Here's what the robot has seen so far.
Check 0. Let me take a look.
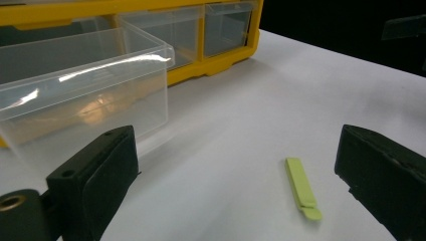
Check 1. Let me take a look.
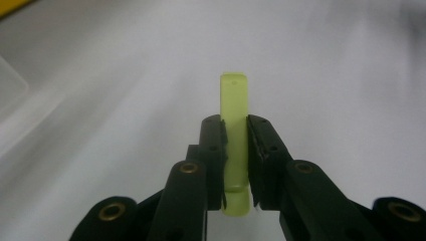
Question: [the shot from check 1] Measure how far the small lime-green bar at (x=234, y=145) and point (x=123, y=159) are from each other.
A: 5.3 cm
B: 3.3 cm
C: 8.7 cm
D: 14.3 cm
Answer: C

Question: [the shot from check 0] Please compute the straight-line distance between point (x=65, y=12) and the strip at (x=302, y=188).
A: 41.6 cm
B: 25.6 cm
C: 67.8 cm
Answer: B

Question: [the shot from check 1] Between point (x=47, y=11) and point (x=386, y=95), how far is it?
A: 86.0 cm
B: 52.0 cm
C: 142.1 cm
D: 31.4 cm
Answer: D

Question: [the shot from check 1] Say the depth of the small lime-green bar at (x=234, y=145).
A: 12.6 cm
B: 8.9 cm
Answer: B

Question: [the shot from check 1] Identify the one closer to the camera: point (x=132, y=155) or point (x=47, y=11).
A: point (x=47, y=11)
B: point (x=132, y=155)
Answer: B

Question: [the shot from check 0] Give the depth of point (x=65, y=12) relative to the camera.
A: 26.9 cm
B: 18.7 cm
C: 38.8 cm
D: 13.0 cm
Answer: B

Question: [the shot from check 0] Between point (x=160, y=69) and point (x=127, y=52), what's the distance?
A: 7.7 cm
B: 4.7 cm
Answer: A

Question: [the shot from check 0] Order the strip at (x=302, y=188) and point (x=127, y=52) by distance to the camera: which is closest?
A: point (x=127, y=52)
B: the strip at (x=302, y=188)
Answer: B

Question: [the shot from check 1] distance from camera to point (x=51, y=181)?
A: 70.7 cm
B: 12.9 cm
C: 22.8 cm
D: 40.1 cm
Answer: B

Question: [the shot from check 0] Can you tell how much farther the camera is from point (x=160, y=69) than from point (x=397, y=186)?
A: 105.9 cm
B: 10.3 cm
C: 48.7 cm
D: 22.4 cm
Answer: B

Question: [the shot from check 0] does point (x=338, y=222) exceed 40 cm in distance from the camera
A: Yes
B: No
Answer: B

